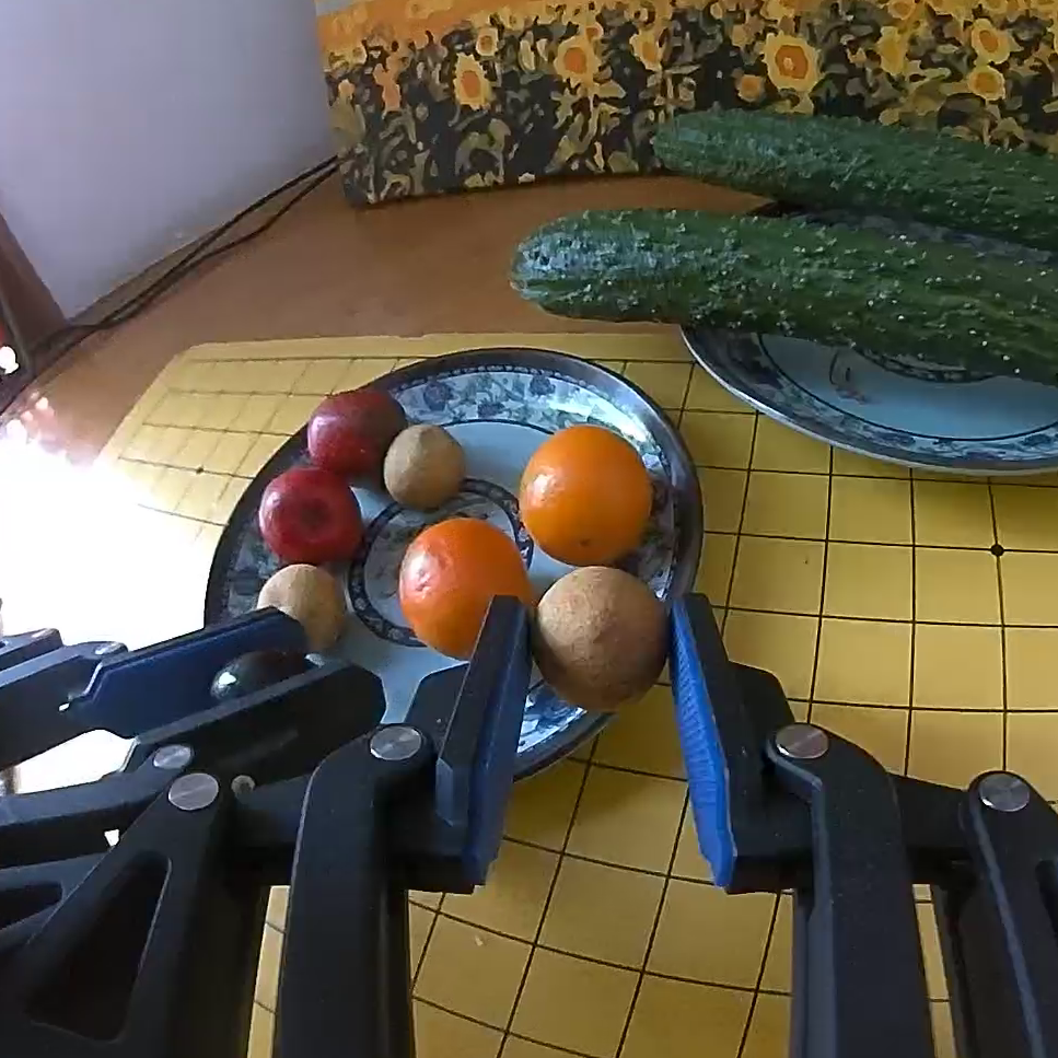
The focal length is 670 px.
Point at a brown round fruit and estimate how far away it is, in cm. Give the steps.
Pixel: (599, 617)
Edges: (600, 567), (600, 710)
Size in the image = 710 - 567 = 143 px
Physical size ~ 2.6 cm
Distance = focal length * physical size / size in the image = 670 * 2.6 / 143 = 12.2 cm
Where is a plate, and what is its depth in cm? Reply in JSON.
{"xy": [878, 405], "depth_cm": 18.3}
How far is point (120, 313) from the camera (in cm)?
39.8
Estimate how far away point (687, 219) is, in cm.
17.9
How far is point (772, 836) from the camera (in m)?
0.066
